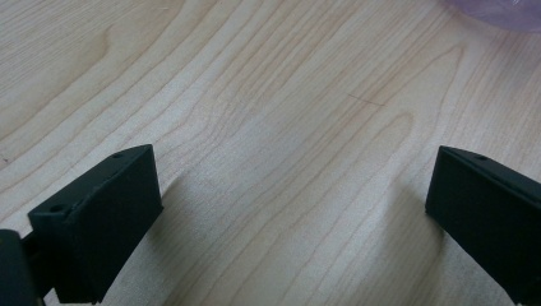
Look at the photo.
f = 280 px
Depth check: is the surface at [472, 288] in front of the surface at [375, 51] from the camera's point of view? Reply YES or NO.
YES.

Is it the surface at [508, 267] or the surface at [245, 13] that's farther from the camera?
surface at [245, 13]

What distance separates the surface at [245, 13] from the surface at [472, 288] in inches?
6

Along the viewing direction, how far away is the surface at [347, 212] in inches?
4

Distance of the surface at [347, 212] relative to the surface at [161, 70] in inches?
4

How far is the surface at [161, 70] from where the picture was taken in inches?
5

Work out how far the surface at [209, 151] is from the camera's viewpoint. Answer in inches.
4

